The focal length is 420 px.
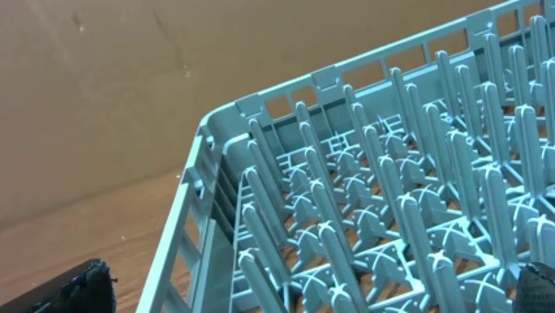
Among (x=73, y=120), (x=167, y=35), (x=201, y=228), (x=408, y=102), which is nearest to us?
(x=201, y=228)

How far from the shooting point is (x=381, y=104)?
484mm

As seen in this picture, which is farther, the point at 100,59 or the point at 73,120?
the point at 73,120

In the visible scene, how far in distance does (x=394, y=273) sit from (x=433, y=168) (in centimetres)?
15.2

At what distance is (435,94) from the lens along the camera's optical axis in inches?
18.17

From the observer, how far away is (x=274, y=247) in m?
0.334

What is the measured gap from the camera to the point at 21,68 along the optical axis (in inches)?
23.82

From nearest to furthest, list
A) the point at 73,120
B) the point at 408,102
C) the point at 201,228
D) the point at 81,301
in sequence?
the point at 81,301 → the point at 201,228 → the point at 408,102 → the point at 73,120

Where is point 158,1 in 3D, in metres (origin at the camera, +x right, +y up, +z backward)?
(-0.156, 0.204, -0.558)

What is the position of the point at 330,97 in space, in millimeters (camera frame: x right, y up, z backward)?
(63, 70, -494)

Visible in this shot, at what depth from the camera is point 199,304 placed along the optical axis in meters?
0.311

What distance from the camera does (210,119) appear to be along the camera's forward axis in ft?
1.607

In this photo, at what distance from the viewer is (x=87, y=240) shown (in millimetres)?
582

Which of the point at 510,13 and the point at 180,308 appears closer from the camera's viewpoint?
the point at 180,308

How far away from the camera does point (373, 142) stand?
36.1cm

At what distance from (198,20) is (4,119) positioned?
32.6 cm

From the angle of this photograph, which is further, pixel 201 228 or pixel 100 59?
pixel 100 59

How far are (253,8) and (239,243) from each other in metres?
0.317

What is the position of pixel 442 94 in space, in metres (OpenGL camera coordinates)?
(0.185, 0.069, -0.458)

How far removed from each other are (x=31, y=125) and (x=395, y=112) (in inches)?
20.62

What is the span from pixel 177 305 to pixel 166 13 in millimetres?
409

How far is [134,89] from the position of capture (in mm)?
617

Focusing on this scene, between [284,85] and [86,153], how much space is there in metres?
0.358
